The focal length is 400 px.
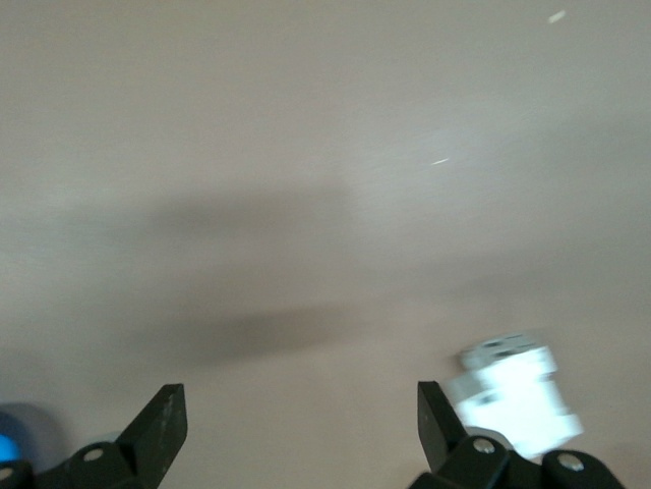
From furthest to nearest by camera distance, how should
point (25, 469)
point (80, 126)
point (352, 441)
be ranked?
point (352, 441), point (80, 126), point (25, 469)

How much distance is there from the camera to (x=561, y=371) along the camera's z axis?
12.20 inches

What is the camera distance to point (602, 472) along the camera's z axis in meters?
0.09

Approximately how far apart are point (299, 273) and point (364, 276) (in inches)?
1.91

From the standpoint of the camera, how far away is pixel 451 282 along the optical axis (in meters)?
0.30

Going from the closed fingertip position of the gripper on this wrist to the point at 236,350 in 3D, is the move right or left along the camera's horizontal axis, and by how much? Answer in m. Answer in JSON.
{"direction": "left", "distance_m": 0.059}

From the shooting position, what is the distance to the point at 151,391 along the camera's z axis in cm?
30.1

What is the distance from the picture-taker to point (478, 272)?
29.7 cm

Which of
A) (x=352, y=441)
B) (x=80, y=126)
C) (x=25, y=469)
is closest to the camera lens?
(x=25, y=469)

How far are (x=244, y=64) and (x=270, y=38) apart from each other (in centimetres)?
2.5

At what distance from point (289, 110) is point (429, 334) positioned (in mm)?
196

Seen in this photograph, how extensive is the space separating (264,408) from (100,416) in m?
0.13

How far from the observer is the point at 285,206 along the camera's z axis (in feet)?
0.94

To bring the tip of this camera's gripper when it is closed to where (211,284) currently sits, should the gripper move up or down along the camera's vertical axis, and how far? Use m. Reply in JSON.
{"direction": "up", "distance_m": 0.031}

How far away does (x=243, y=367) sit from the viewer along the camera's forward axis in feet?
0.99

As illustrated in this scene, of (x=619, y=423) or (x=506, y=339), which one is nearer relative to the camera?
(x=506, y=339)

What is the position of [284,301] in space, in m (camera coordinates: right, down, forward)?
(-0.033, 0.041, 0.295)

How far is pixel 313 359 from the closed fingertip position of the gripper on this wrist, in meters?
0.14

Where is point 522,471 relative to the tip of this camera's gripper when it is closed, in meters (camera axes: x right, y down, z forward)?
(0.061, -0.002, -0.063)

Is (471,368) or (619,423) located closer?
(471,368)

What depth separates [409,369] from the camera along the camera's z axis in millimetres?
305

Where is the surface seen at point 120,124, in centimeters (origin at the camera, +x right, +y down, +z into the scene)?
(-14.6, -8.6, 27.6)

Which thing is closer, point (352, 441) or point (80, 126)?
point (80, 126)

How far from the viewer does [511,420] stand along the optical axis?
0.905ft

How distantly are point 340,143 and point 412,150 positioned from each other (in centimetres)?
5.2

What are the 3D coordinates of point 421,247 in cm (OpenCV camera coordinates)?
(7.0, 0.1, 29.3)

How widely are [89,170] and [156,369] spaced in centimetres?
15.4
